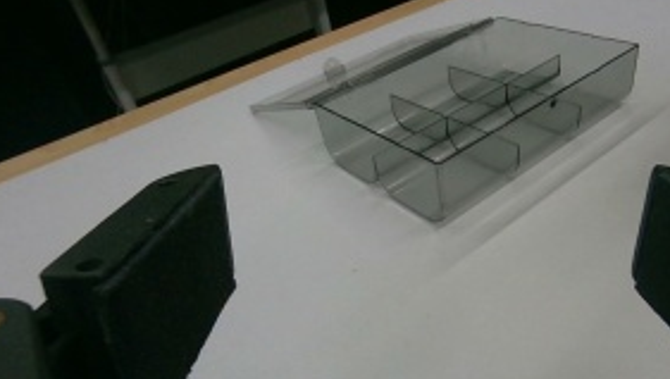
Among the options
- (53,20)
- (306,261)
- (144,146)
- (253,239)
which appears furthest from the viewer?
(53,20)

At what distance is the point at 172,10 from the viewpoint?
5.270ft

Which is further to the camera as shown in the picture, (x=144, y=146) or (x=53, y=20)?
(x=53, y=20)

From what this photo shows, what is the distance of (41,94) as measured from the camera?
1616 mm

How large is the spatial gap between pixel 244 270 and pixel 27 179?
25.9 cm

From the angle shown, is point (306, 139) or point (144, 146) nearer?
point (306, 139)

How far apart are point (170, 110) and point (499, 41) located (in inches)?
12.63

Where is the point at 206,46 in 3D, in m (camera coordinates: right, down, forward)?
(-0.384, -0.433, 1.658)

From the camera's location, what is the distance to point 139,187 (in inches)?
15.91

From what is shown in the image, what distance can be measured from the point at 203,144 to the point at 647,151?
33.2 centimetres

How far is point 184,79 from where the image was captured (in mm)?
1677

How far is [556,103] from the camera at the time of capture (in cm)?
29.7

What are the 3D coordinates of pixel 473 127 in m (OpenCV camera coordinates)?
(0.098, -0.044, 0.360)

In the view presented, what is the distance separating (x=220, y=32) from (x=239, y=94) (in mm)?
1228

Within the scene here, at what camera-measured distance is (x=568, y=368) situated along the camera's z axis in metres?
0.197

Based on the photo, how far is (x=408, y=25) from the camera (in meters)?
0.588

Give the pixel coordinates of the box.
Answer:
(489,156)

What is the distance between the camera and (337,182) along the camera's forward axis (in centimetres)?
35.2
